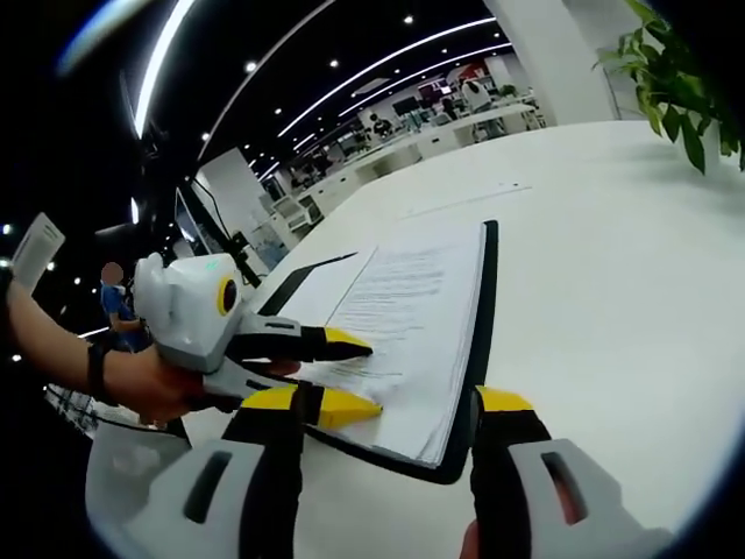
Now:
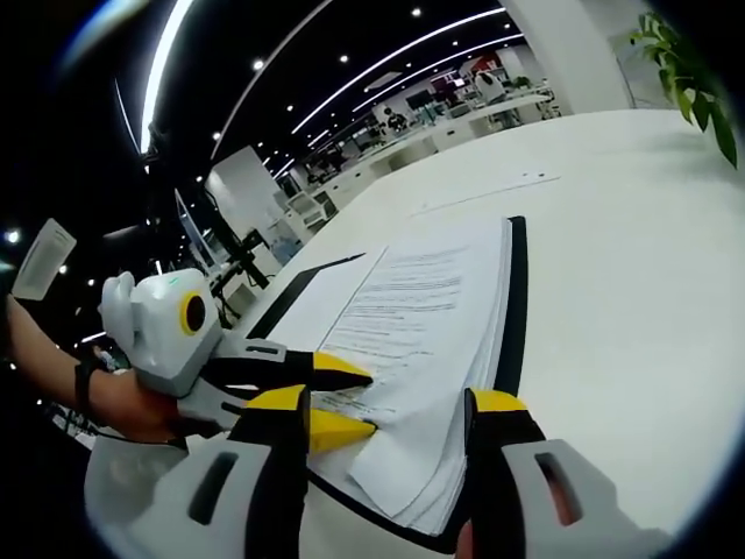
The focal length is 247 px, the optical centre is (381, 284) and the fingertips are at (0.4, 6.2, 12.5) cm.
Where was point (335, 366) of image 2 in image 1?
[343, 339]
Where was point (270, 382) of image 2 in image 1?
[286, 355]
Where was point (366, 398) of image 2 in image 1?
[368, 365]
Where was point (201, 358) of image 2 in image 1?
[228, 336]
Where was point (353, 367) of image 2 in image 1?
[357, 340]
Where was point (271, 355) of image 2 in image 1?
[288, 330]
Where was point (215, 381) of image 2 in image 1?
[236, 357]
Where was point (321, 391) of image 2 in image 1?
[330, 362]
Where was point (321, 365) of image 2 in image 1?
[332, 338]
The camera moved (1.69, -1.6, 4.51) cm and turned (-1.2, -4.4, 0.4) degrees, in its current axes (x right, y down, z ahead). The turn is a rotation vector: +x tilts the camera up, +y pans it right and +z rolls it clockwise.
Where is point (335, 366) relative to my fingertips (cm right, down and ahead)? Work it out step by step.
Match in image 1: (343, 339)
Lens distortion: small
With the camera's turn undone = (343, 339) rotated by (1.2, 4.4, -0.4) degrees = (363, 333)
Disparity in y = 333 - 366 = -33 px
Pixels from centre = 333 - 284 = 49 px
Depth = (focal length * move down - pixels from centre * move ahead) / disparity = (247 * (-1.6) - 49 * 4.51) / (-33) = (-395.2 - 220.99) / (-33) = -616.19 / (-33) = 18.7 cm
Right of the camera ≈ -3.6 cm
Down from the camera ≈ 6.5 cm
From the fingertips = (right, down, depth) - fingertips = (-3.6, 6.5, 18.7) - (0.4, 6.2, 12.5) = (-4.0, 0.3, 6.2) cm
Is that point where the fingertips would close? no
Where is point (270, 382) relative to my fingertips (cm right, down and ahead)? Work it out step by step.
Match in image 1: (286, 355)
Lens distortion: too large to triangulate
Depth by eye ≈ 17.3 cm
Right of the camera ≈ -8.9 cm
Down from the camera ≈ 7.9 cm
From the fingertips = (right, down, depth) - fingertips = (-8.9, 7.9, 17.3) - (0.4, 6.2, 12.5) = (-9.3, 1.7, 4.8) cm
Is that point where the fingertips would close? no
